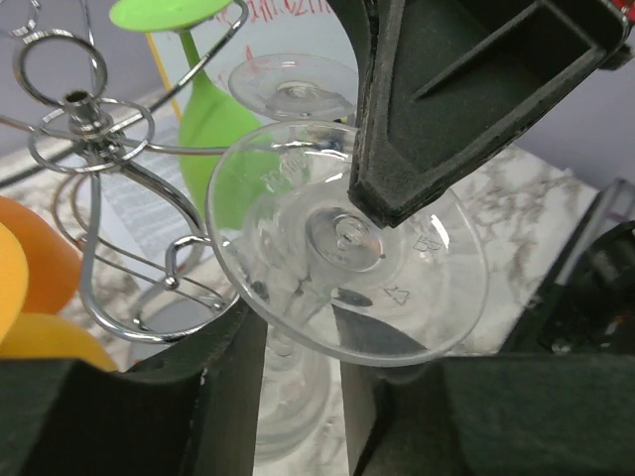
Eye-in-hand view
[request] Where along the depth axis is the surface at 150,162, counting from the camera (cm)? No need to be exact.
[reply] 61 centimetres.
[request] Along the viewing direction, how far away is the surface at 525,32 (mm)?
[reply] 111 millimetres.
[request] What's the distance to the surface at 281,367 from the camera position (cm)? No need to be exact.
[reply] 45 centimetres.
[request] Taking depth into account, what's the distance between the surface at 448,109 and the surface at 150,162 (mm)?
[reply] 600 millimetres.
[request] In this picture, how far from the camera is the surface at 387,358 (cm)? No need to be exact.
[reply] 8 centimetres.
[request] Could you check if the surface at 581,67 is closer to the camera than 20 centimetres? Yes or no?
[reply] Yes.
